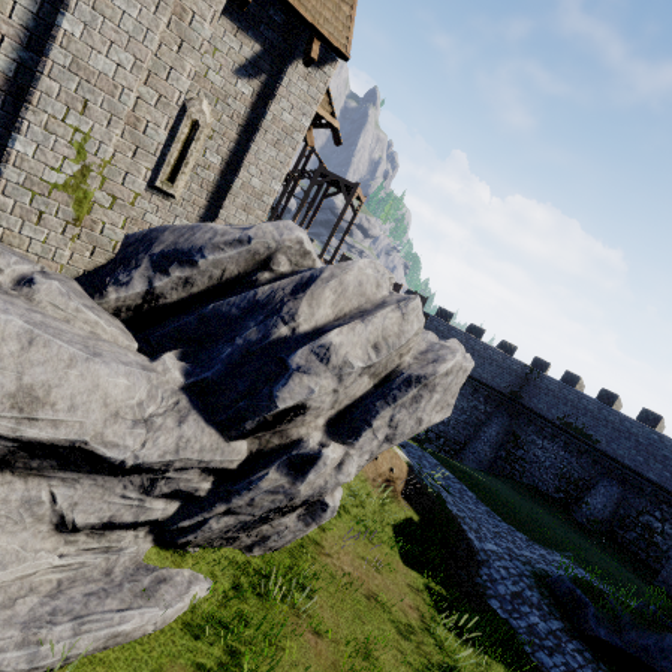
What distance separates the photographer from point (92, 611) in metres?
5.55

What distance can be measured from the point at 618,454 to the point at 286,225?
27.9m

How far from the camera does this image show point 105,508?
5842 mm

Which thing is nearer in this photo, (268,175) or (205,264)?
(205,264)

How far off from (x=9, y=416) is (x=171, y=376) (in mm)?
2161

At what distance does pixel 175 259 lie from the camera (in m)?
7.00

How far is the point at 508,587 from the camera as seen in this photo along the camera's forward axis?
13.5 m

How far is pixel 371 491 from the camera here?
13.2 metres

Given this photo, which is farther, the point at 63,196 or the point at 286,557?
the point at 286,557

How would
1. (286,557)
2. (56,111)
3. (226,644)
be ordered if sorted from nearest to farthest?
(56,111) < (226,644) < (286,557)

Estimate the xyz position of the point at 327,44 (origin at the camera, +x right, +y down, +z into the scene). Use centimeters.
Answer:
(-16, -587, 1002)

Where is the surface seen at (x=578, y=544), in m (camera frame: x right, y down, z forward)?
(11.64, 10.00, 22.03)

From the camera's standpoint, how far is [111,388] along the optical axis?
17.5 feet

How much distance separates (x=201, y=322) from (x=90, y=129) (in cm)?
276

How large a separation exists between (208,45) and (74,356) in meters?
7.26

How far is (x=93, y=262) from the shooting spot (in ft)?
23.0

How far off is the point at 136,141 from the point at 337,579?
8.65 m

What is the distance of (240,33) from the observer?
380 inches

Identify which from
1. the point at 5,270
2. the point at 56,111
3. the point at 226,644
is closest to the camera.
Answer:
the point at 5,270

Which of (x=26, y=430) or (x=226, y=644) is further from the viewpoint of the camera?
(x=226, y=644)

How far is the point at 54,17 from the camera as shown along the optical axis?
19.4ft

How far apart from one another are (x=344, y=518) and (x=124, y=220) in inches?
333

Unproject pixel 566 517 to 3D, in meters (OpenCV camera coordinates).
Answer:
(13.26, 10.44, 26.49)
